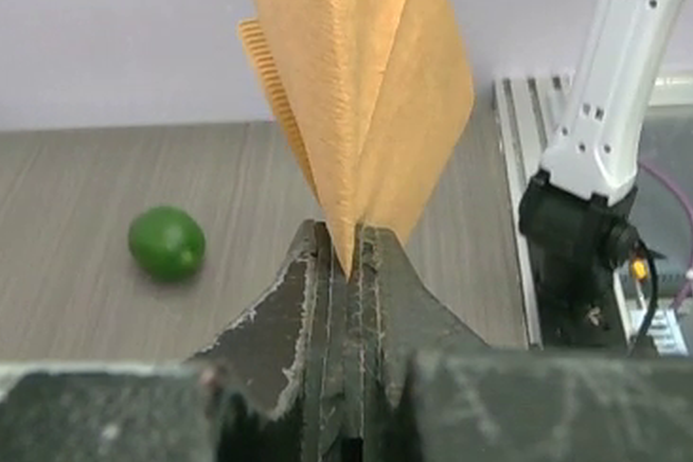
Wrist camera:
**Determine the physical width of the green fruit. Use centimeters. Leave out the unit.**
7.0

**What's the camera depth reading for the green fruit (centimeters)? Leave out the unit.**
70.0

